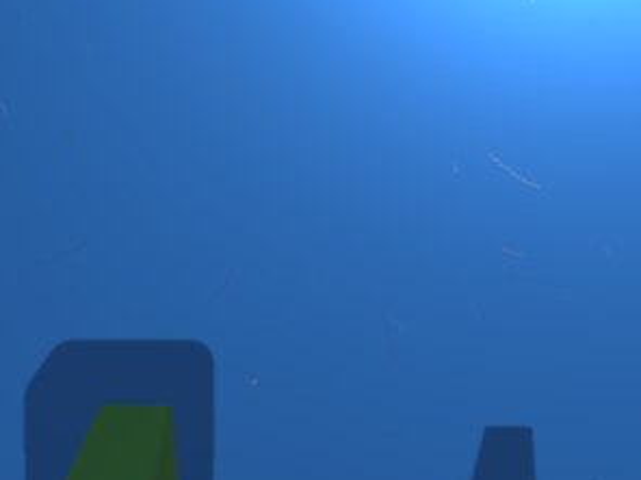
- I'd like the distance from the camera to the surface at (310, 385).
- Looks like 21.1 cm.
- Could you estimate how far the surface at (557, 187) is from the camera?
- 19.9 cm from the camera.
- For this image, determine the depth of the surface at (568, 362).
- 20.6 cm from the camera.
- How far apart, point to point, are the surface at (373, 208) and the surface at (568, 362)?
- I'd say 5.1 cm.
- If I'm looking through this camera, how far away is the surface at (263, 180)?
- Roughly 20.3 cm from the viewpoint.
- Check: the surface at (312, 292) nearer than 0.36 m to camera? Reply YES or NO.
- YES
